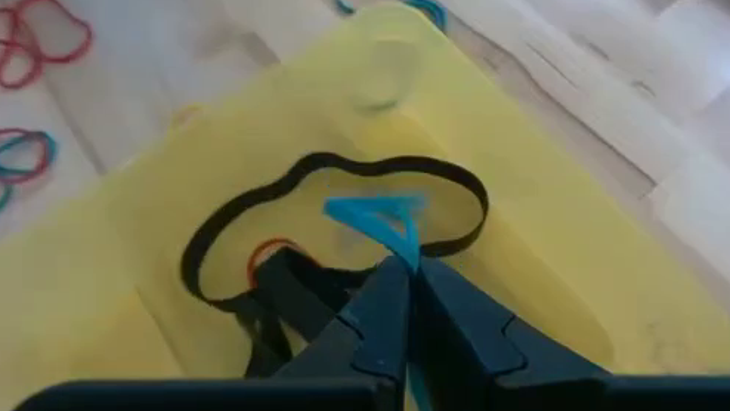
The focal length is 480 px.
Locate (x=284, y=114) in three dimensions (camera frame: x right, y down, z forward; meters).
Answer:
(-0.045, -0.051, 0.268)

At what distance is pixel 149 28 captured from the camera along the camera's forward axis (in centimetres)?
30.6

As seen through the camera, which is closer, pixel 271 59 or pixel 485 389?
pixel 485 389

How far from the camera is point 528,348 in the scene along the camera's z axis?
65 millimetres

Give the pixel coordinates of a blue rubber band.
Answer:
[376, 215]

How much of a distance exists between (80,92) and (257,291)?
0.187m

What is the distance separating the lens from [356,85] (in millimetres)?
267

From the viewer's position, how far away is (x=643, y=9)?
264 millimetres

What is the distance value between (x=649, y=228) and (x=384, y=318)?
19.5 centimetres

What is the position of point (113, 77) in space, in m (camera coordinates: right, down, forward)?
(-0.154, -0.078, 0.295)

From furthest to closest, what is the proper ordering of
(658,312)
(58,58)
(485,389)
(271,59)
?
(58,58)
(271,59)
(658,312)
(485,389)

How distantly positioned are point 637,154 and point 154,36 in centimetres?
28.9

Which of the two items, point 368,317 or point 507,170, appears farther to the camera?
point 507,170

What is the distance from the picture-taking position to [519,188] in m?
0.230

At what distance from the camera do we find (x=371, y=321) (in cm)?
7.4

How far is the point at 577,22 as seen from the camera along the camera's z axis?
266 mm

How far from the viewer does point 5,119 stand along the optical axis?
0.962 feet

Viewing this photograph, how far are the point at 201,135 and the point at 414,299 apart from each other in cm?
21.3
